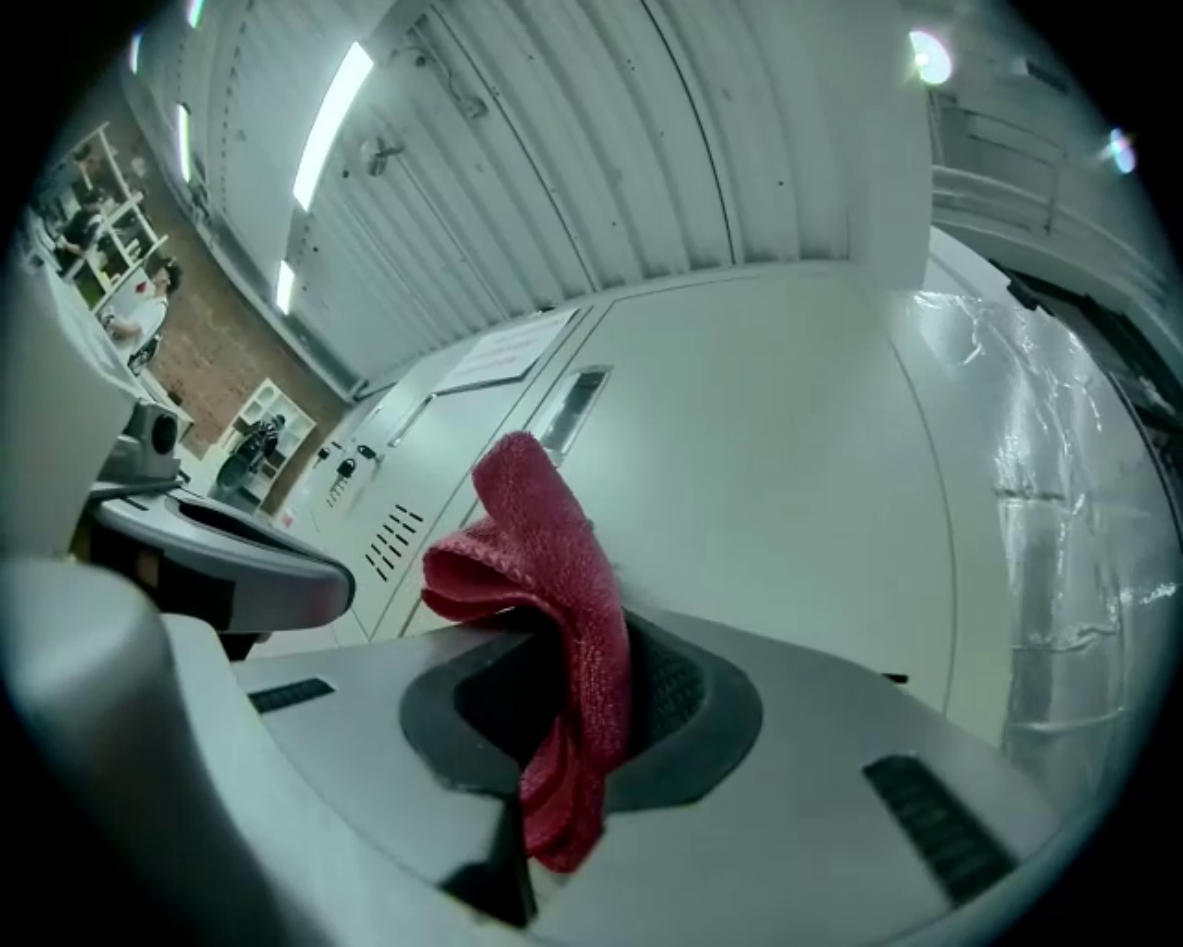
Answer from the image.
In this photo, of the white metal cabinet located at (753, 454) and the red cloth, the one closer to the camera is the red cloth.
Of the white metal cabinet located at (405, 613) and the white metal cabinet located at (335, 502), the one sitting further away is the white metal cabinet located at (335, 502).
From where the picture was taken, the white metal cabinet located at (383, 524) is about 230 millimetres away.
